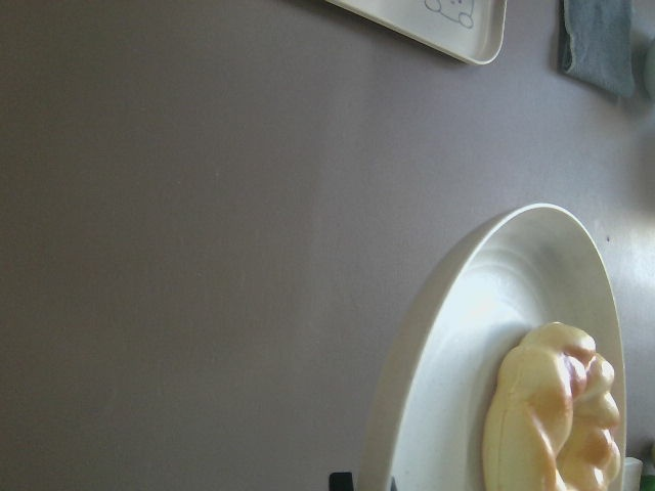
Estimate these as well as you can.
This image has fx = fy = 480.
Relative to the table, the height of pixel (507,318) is 7.6 inches.
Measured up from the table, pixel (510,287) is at 7.6 inches.
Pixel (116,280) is 0.0 inches above the table.
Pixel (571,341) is 8.2 inches above the table.
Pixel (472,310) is 7.6 inches above the table.
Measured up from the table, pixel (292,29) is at 0.0 inches.
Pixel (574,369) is 8.4 inches above the table.
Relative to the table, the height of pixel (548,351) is 8.2 inches.
